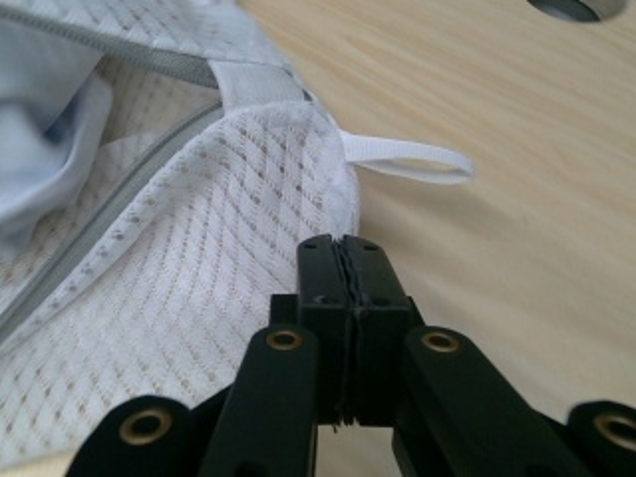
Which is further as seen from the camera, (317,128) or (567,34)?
(567,34)

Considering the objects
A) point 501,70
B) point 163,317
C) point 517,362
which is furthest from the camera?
point 501,70

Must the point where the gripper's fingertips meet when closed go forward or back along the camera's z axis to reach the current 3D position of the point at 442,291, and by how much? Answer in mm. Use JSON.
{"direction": "forward", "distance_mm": 25}

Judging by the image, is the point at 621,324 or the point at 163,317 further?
the point at 621,324

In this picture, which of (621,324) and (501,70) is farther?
(501,70)

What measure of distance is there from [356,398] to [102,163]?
0.119 metres

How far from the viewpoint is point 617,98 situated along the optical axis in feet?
0.588

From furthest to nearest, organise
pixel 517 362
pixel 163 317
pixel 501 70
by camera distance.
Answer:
1. pixel 501 70
2. pixel 517 362
3. pixel 163 317

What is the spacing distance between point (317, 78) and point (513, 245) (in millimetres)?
99

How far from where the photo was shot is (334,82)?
17.7 cm

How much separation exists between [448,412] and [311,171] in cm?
8.0

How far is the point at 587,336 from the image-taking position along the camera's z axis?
0.441ft

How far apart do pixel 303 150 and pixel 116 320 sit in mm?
68

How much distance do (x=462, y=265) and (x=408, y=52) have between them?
9.8cm

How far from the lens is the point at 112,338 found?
0.344ft

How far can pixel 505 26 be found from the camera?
0.641 feet

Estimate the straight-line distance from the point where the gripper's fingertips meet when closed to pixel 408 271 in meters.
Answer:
0.039

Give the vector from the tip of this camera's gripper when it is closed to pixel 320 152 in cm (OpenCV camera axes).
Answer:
(-0.2, -3.1, 1.0)

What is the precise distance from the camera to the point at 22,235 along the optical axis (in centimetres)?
12.1

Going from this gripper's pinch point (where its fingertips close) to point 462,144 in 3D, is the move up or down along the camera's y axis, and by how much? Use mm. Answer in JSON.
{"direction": "up", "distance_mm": 42}

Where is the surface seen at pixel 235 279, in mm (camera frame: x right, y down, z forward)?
(-22, 11, 113)

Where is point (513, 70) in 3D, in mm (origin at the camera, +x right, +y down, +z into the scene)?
(81, -70, 184)

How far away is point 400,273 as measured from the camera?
140 mm

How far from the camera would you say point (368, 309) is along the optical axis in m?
0.073

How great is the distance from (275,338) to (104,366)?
5.5cm

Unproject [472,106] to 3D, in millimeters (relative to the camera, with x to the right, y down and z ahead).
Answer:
(61, -52, 174)

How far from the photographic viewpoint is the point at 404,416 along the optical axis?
0.234ft
